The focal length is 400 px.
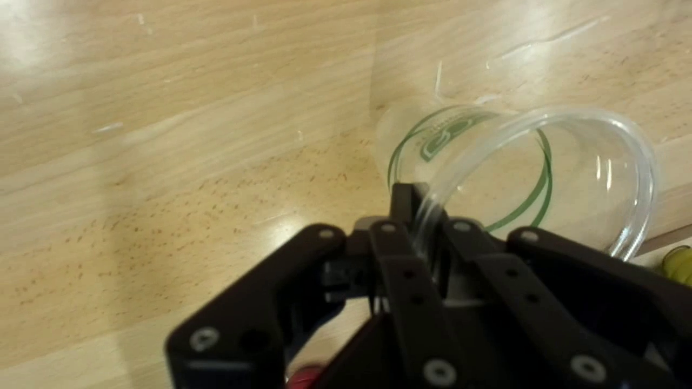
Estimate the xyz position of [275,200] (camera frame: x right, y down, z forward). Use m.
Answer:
(-0.048, 0.003, 0.266)

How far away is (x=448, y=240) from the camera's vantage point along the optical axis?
12.0 cm

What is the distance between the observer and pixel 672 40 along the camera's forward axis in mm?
251

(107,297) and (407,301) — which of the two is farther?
(107,297)

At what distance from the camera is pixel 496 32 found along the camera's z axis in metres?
0.237

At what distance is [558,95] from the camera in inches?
10.14

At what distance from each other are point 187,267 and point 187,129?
99 mm

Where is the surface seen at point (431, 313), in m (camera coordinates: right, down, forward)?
(0.017, 0.024, 0.082)

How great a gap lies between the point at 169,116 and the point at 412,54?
0.492ft

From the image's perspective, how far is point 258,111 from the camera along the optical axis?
24.1cm

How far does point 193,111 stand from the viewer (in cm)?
23.8

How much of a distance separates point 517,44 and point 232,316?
0.233m

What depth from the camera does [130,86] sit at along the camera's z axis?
22.9 cm

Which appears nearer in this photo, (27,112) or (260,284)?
(260,284)

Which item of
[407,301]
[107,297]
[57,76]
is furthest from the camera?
[107,297]

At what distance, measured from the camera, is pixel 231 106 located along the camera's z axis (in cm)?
23.8

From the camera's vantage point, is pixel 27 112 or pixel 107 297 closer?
pixel 27 112

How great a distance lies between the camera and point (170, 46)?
223mm

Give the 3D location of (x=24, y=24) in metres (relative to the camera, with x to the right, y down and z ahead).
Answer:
(-0.172, -0.091, 0.211)

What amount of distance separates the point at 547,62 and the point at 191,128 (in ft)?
0.734

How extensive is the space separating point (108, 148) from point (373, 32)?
0.173 metres

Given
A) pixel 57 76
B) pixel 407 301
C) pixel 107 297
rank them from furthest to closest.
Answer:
1. pixel 107 297
2. pixel 57 76
3. pixel 407 301

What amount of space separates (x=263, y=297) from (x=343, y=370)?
26 millimetres
